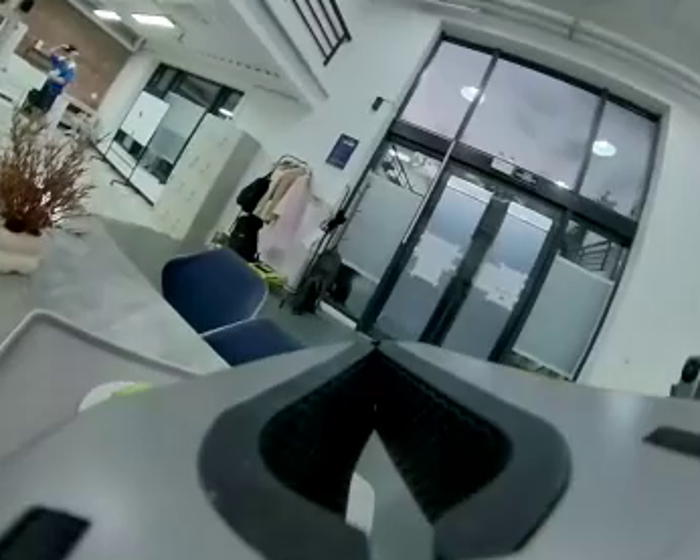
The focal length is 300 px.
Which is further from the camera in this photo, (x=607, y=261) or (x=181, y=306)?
(x=607, y=261)

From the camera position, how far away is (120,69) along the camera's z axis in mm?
4568

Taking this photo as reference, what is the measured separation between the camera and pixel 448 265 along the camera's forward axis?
11.921 ft

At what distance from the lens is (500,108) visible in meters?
3.392

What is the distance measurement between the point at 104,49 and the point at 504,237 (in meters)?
7.843

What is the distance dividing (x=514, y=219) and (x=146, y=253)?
4.167 m

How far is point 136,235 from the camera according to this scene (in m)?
3.135

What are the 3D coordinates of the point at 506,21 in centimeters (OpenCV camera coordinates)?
(222.0, -352.3, 295.3)

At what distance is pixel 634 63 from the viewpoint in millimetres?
2323

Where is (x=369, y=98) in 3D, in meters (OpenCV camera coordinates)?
(0.240, -2.450, 3.645)

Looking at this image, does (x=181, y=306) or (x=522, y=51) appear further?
(x=522, y=51)

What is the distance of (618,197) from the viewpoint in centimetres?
297.2

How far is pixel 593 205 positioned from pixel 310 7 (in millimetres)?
4411

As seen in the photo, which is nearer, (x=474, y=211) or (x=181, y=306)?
(x=181, y=306)

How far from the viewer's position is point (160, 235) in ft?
11.800

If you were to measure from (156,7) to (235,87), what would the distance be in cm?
182.4

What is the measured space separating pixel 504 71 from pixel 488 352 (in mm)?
3844

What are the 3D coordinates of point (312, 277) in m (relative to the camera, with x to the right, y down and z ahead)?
(-0.428, -0.017, 3.556)

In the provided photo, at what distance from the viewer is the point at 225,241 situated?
364.4 centimetres

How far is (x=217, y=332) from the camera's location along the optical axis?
0.686 meters

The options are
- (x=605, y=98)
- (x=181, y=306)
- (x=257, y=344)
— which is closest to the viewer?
(x=257, y=344)

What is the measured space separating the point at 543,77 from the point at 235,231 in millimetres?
4659

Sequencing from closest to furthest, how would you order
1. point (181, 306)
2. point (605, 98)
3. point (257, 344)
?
1. point (257, 344)
2. point (181, 306)
3. point (605, 98)
